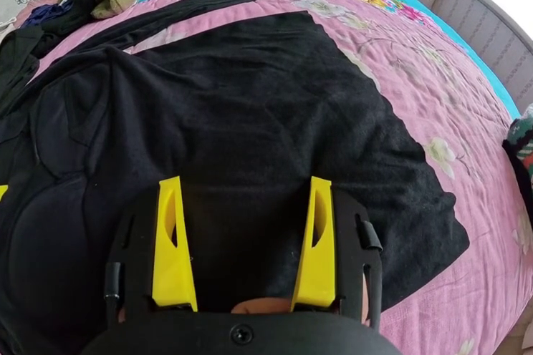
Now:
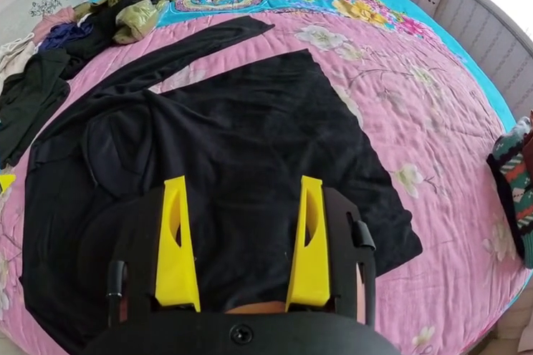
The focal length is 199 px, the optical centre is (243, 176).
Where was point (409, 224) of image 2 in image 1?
[452, 210]
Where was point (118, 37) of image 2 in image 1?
[96, 11]
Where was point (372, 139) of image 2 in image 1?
[393, 105]
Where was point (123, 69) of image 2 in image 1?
[94, 37]
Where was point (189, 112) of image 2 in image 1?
[159, 69]
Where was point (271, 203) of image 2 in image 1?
[268, 182]
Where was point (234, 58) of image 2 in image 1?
[221, 18]
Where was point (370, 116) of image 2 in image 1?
[387, 81]
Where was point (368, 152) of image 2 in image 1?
[393, 120]
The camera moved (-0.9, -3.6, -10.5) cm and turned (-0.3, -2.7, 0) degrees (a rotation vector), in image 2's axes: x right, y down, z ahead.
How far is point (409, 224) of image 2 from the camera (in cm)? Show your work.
Match in image 1: (452, 210)
Lens distortion: too large to triangulate
Depth by eye ≈ 24.9 cm
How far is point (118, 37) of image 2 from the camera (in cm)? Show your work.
Match in image 1: (96, 11)
Lens distortion: too large to triangulate
Depth by eye ≈ 53.0 cm
